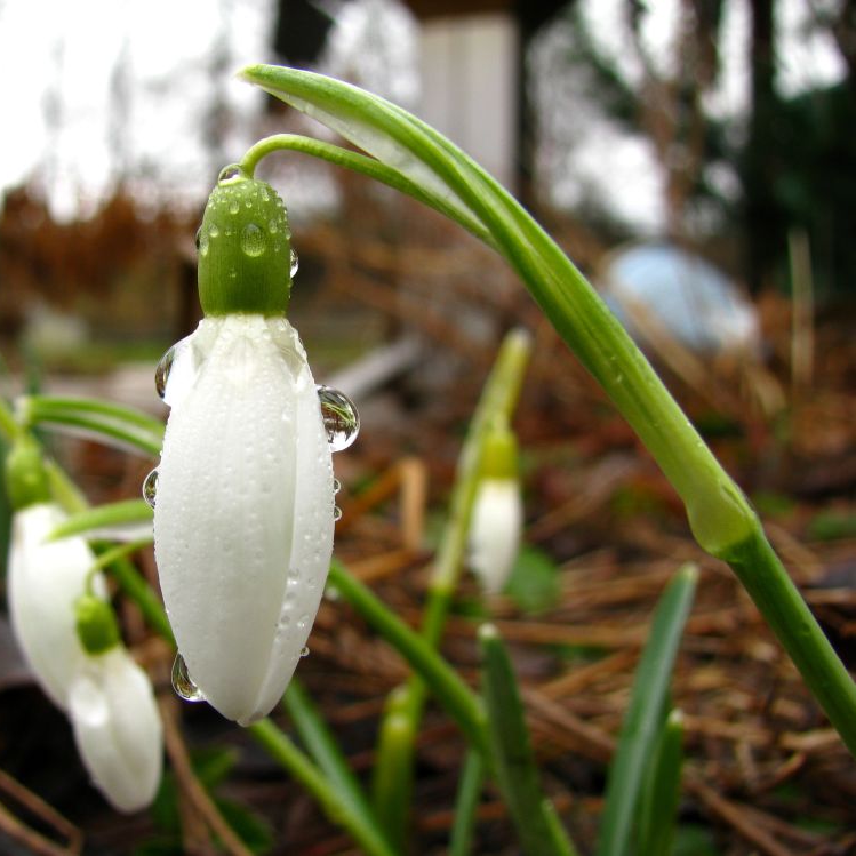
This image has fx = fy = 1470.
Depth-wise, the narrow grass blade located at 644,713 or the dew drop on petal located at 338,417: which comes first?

dew drop on petal

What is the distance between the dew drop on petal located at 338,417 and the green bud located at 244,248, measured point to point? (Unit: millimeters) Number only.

12

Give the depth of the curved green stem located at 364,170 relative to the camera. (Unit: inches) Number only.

2.9

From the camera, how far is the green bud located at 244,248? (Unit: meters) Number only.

0.075

